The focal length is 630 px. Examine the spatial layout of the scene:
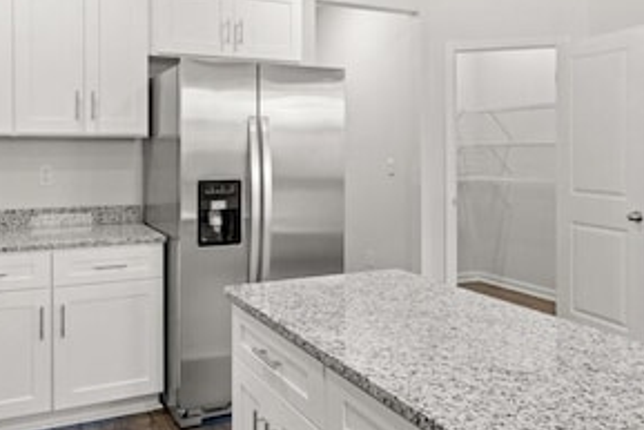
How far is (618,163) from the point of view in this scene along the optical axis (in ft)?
13.3

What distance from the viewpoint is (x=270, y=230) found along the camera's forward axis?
3.31 metres

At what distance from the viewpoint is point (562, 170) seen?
15.0 ft

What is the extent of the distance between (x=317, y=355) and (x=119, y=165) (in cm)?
247

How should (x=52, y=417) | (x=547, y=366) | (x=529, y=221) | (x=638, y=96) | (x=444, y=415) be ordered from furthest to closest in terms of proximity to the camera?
(x=529, y=221) > (x=638, y=96) > (x=52, y=417) > (x=547, y=366) > (x=444, y=415)

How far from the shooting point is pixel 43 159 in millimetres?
3408

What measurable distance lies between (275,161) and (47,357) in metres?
1.45

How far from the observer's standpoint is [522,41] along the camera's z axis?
14.7 ft

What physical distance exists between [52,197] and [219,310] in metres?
1.16

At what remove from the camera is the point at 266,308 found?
1.85m

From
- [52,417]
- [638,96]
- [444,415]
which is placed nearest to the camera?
[444,415]

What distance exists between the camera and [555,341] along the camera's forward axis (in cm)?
163

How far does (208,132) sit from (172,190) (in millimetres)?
347

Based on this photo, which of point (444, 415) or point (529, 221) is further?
point (529, 221)

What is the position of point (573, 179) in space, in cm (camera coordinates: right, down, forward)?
(167, -26, 442)

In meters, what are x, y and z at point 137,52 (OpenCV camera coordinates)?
(-1.01, -0.88, 3.29)

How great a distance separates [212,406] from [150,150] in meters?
1.40

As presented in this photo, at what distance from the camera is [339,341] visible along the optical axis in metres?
1.57

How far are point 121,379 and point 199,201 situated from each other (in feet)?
3.14

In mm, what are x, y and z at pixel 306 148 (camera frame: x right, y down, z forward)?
(-95, -369, 3397)

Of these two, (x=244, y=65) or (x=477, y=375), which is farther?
(x=244, y=65)

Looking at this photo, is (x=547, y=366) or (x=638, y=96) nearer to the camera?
(x=547, y=366)

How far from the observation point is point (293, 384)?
1.71 m
